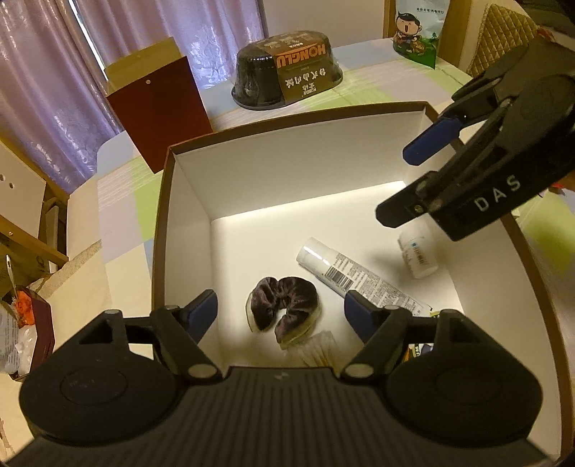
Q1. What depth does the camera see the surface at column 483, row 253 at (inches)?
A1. 6.9 inches

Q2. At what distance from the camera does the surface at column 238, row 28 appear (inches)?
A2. 41.5 inches

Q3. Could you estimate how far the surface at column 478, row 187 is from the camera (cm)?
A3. 7.3 centimetres

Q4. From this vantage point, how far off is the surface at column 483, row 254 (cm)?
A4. 17.7 centimetres

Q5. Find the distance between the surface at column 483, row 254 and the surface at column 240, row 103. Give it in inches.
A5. 15.9 inches

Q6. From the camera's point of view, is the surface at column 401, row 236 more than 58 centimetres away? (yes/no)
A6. No

